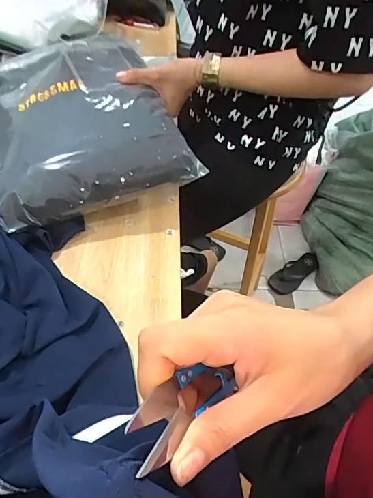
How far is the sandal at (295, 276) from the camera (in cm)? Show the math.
Edge pixels: (271, 289), (316, 255)
Real size ≈ 20.8 cm
Size in pixels = √((316 - 271)² + (289 - 255)²) = 56 px
Focal length ≈ 400 px
Distance from the camera = focal length × real size / size in pixels = 400 × 20.8 / 56 = 148.6 cm
